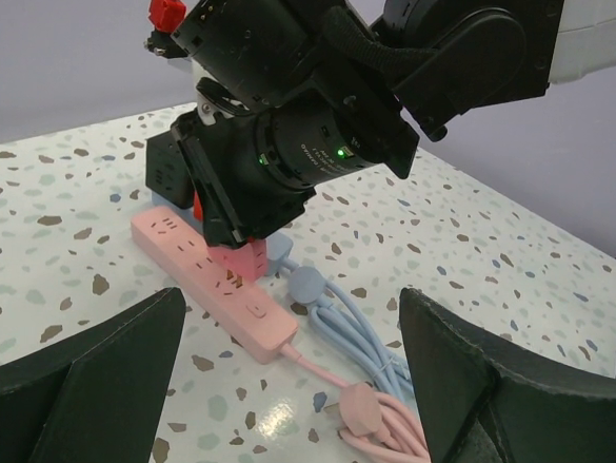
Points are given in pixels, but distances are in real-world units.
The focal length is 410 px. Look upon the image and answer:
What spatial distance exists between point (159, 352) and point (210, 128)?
0.589ft

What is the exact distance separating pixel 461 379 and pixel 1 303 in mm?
383

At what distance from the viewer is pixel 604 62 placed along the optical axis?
189 millimetres

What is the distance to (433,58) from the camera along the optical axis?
0.171m

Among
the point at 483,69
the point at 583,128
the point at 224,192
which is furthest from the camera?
the point at 583,128

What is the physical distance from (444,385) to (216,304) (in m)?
0.292

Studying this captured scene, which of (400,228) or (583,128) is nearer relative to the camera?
(400,228)

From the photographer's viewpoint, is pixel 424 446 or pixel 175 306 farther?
pixel 424 446

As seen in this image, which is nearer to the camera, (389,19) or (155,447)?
(389,19)

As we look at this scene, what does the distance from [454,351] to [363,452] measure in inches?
10.79

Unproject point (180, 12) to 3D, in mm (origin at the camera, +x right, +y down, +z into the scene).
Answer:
(-79, -137, 254)

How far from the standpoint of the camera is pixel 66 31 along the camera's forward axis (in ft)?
1.656

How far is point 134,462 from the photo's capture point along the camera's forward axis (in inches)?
4.20

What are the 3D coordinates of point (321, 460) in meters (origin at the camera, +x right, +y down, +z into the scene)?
(0.010, 0.175, 0.312)

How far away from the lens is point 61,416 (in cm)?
7.5

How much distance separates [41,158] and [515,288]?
614 millimetres

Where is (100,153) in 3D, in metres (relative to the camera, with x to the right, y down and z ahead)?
(-0.265, -0.099, 0.523)

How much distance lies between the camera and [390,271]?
49.7 cm

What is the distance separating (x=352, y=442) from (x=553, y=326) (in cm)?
33.0

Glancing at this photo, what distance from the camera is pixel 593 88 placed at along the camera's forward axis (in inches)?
24.54

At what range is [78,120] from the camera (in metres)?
0.584

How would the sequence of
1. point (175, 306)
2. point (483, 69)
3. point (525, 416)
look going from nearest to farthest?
1. point (525, 416)
2. point (175, 306)
3. point (483, 69)

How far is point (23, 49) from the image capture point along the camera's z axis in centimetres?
47.9
